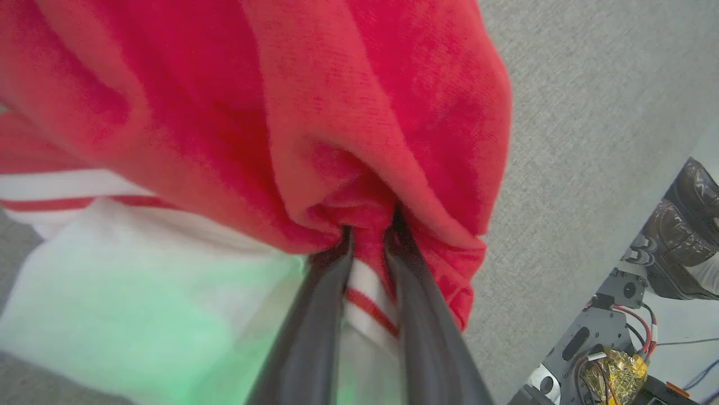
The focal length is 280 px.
Quick sanity check: the point at (545, 68) more than 6.8 cm out from the camera? Answer yes or no.
Answer: Yes
Verify: the point at (621, 169) has smaller depth from the camera than the point at (517, 46). Answer yes or no.
Answer: No
Distance of the point at (535, 115) from the lens in centimeters? Just the number.
Answer: 13.8
Could you estimate how far the point at (594, 174) is from the camera in centimeters? Just the number.
Answer: 14.9
So how far away from us is the point at (603, 144) in this picture in centimeters? Just the number.
Answer: 14.8
